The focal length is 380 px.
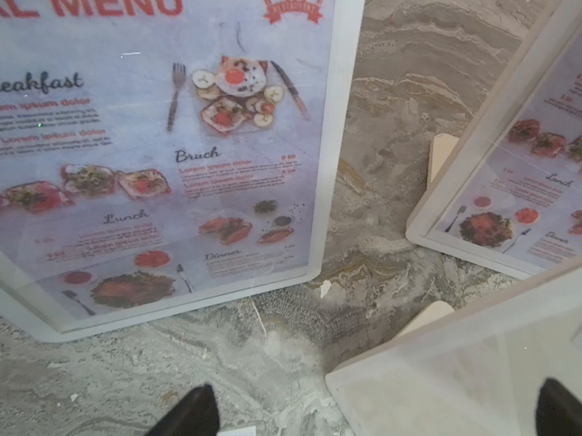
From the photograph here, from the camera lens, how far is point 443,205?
0.825 feet

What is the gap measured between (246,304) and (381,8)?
299 mm

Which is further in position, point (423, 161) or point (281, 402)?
point (423, 161)

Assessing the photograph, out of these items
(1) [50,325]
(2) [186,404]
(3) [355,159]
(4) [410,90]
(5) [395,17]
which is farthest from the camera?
(5) [395,17]

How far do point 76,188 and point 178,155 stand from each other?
0.128ft

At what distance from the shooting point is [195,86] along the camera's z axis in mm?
136

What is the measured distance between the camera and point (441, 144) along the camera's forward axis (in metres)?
0.316

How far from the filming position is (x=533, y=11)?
15.15 inches

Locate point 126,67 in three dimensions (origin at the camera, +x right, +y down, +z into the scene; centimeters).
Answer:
(-4.9, -4.4, 12.7)

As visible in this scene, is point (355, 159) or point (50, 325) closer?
point (50, 325)

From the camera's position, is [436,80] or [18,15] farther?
[436,80]

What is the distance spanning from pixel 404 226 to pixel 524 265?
0.332 feet

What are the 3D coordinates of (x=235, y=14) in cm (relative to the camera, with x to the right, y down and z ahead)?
(-1.6, -5.8, 11.7)

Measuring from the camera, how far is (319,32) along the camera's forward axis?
4.91 inches

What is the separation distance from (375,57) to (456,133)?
0.344 ft

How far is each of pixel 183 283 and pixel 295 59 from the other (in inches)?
5.99

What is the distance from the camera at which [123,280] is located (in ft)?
0.741

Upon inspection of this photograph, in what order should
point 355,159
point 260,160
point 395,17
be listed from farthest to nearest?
point 395,17, point 355,159, point 260,160

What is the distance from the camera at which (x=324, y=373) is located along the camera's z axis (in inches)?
10.54

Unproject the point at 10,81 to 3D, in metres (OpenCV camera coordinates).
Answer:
(-0.078, -0.038, 0.126)

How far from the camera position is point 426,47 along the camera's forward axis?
1.167 feet

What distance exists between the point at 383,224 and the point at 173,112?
0.199 m

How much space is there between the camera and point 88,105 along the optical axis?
13.6 centimetres
